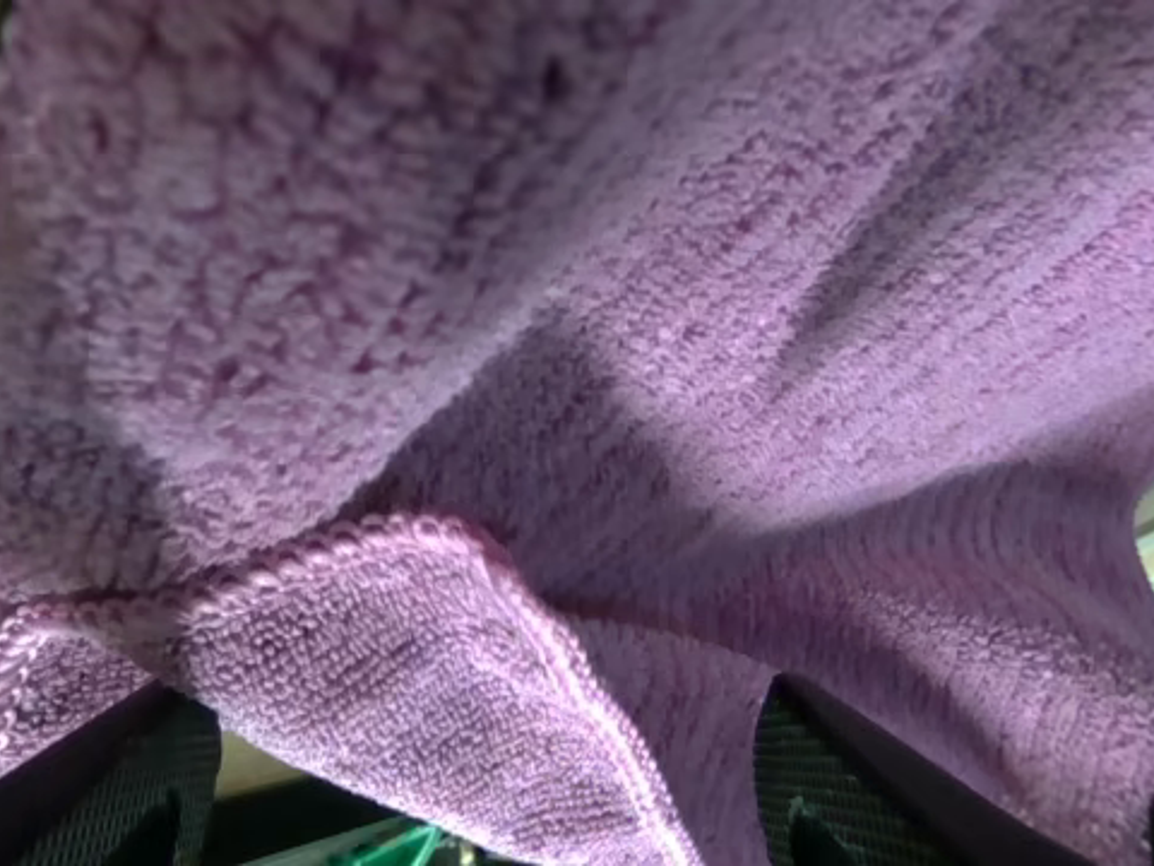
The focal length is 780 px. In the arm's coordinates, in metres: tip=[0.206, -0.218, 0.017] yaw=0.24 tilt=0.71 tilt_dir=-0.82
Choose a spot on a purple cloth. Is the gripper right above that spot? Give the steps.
Purple cloth: pixel (710, 289)
Where the gripper would land: (446, 645)
Offset right in the image ≈ 0.039 m
Offset up in the image ≈ 0.033 m
Image right, in the arm's axes = (cos(yaw), sin(yaw)) = (cos(0.24), sin(0.24)) = (0.971, 0.238)
Image up, in the arm's axes = (-sin(yaw), cos(yaw)) = (-0.238, 0.971)
Move = offset right × image right + offset up × image up = 0.039 × (0.971, 0.238) + 0.033 × (-0.238, 0.971) = (0.030, 0.041) m
Goal = tip + move = (0.206, -0.218) + (0.030, 0.041) = (0.236, -0.177) m
Distance to move = √(0.030² + 0.041²) = 0.051 m
Lined up (within 0.02 m)? 0.051 ≥ 0.02, so no
